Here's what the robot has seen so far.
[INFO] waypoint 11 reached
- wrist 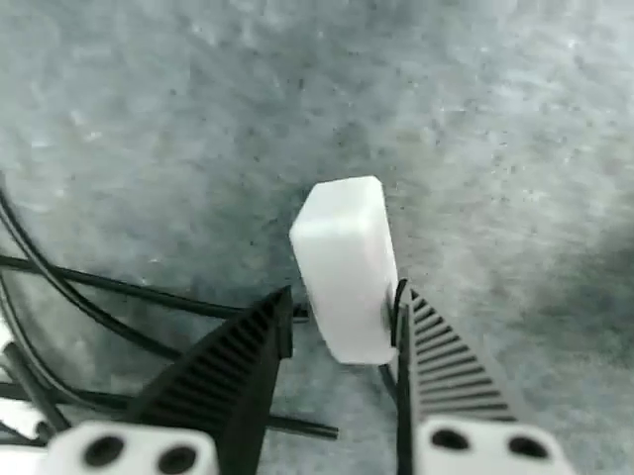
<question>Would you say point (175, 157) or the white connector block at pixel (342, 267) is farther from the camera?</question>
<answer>Of point (175, 157) and the white connector block at pixel (342, 267), the camera is farther from point (175, 157).</answer>
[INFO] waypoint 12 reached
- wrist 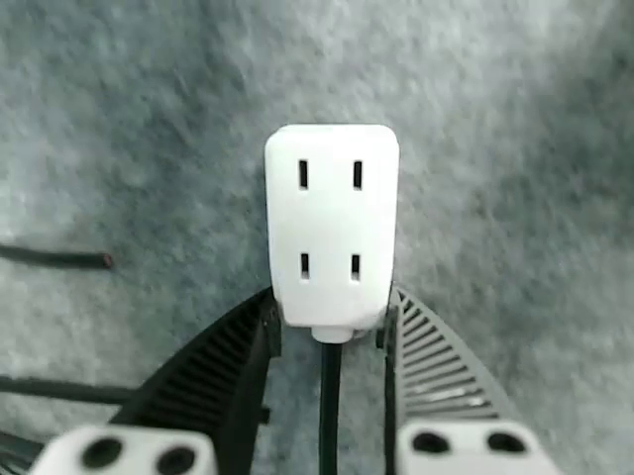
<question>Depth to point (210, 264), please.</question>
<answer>Relative to the camera, point (210, 264) sits at a depth of 12.8 cm.</answer>
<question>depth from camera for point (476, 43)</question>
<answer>The camera depth at point (476, 43) is 10.2 cm.</answer>
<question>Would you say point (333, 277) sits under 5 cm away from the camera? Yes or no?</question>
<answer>No.</answer>
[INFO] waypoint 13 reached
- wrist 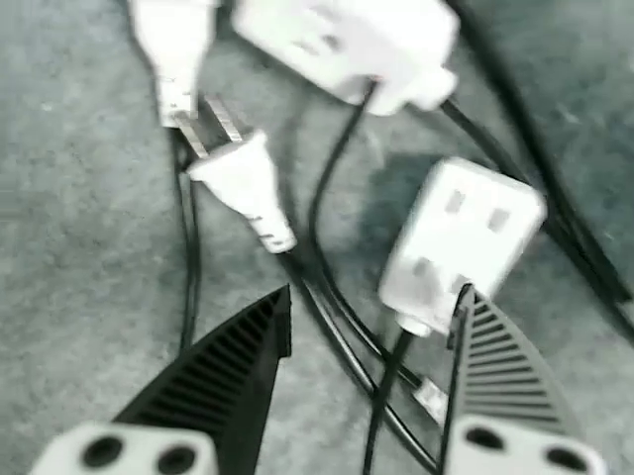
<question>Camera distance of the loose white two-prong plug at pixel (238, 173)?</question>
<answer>The z-distance from the camera to the loose white two-prong plug at pixel (238, 173) is 13.5 cm.</answer>
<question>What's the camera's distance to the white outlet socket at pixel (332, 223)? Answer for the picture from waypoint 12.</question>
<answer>From where the picture was taken, the white outlet socket at pixel (332, 223) is about 10.8 cm away.</answer>
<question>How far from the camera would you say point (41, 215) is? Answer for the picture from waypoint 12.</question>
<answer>Point (41, 215) lies at roughly 13.2 cm from the camera.</answer>
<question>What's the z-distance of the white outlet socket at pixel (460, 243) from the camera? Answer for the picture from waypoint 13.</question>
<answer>The distance from the camera to the white outlet socket at pixel (460, 243) comes out to 13.1 cm.</answer>
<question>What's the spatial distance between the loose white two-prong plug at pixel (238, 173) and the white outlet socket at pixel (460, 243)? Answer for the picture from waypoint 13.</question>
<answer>The straight-line distance between the loose white two-prong plug at pixel (238, 173) and the white outlet socket at pixel (460, 243) is 6.9 cm.</answer>
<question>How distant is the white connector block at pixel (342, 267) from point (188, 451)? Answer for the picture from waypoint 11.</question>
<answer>In the real scene, point (188, 451) and the white connector block at pixel (342, 267) are separated by 5.6 cm, point to point.</answer>
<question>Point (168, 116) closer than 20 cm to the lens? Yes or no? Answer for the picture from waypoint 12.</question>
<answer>Yes.</answer>
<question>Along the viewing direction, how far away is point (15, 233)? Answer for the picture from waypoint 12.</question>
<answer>Point (15, 233) has a depth from the camera of 13.5 cm.</answer>
